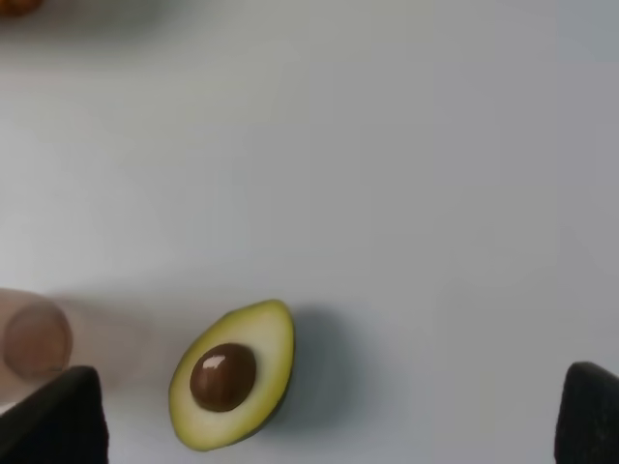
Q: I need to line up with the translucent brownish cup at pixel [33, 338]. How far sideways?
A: I'd say 145 mm to the left.
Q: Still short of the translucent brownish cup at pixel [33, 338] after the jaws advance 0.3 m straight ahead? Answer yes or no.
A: No.
